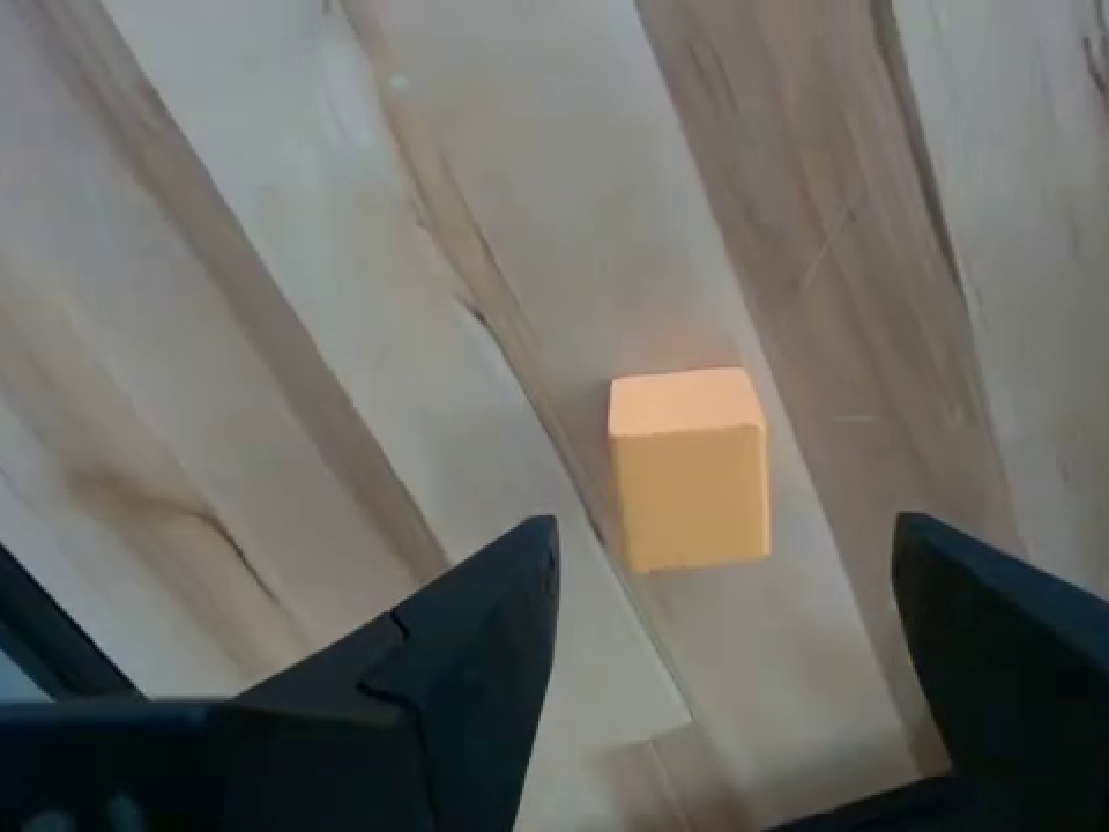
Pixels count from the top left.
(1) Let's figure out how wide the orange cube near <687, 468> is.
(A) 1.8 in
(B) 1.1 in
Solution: B
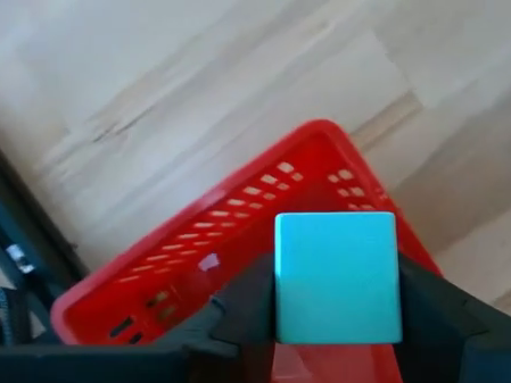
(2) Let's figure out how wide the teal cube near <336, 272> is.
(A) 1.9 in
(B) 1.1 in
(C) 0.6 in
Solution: B
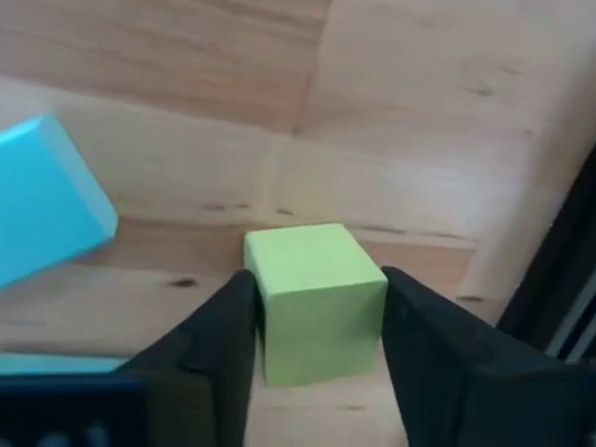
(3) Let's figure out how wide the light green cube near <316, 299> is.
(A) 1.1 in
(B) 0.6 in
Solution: A
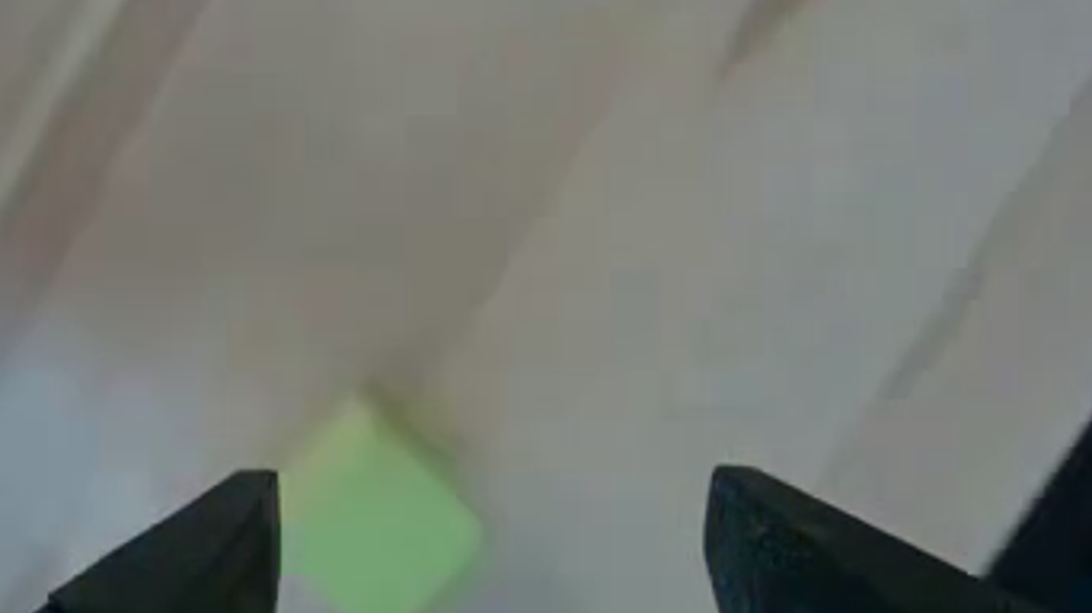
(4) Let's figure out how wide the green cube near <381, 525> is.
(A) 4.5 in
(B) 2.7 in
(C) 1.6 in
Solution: C
